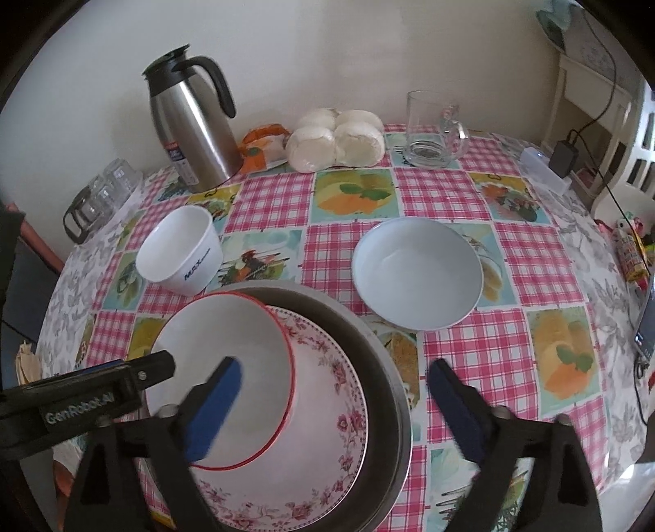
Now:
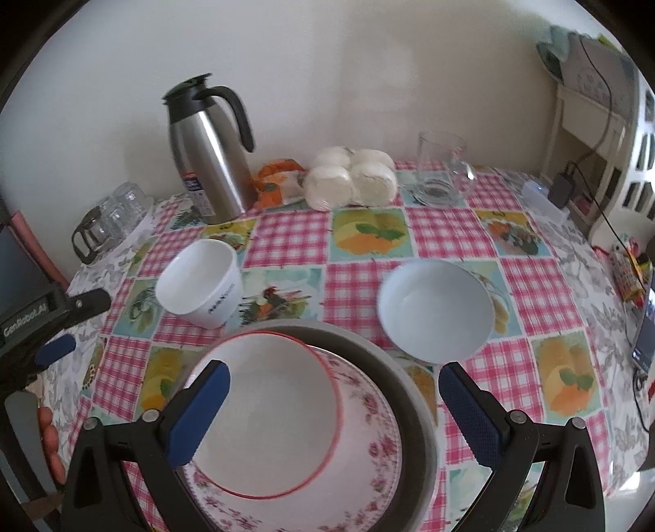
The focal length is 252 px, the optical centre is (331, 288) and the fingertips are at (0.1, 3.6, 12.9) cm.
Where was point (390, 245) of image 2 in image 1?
[375, 205]
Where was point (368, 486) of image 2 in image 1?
[336, 463]
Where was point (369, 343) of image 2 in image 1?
[339, 305]
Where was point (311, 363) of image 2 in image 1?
[268, 323]
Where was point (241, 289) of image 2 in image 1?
[220, 254]
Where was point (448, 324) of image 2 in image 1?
[433, 287]
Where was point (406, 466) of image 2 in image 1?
[374, 444]
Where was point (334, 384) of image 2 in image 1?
[289, 344]
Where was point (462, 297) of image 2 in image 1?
[449, 259]
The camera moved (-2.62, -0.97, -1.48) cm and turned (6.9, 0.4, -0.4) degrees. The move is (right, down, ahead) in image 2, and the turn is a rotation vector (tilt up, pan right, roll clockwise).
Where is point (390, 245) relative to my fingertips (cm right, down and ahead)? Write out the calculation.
In image 1: (375, 205)
Lens distortion: small
Without the rotation = (375, 205) rotated by (-6.9, -0.4, 0.4) degrees = (372, 238)
Parallax in x = 372 - 390 = -18 px
Pixels from centre = 372 - 331 = 41 px
Depth = (focal length * move right - pixels from centre * move ahead) / parallax = (252 * (-2.62) - 41 * (-1.48)) / (-18) = (-660.24 - (-60.68)) / (-18) = -599.56 / (-18) = 33.3 cm
Right of the camera ~ 8.0 cm
Down from the camera ~ -5.9 cm
Offset = (right, down, depth) - fingertips = (8.0, -5.9, 33.3) - (0.1, 3.6, 12.9) = (7.9, -9.5, 20.4) cm
Would closing now pinch that exact spot? no
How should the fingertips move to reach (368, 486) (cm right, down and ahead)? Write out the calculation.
In image 1: (336, 463)
Lens distortion: too large to triangulate
Depth by eye ~ 14.2 cm
Right of the camera ~ 2.7 cm
Down from the camera ~ 14.6 cm
Offset = (right, down, depth) - fingertips = (2.7, 14.6, 14.2) - (0.1, 3.6, 12.9) = (2.6, 11.0, 1.3) cm
Would closing now pinch that exact spot? no
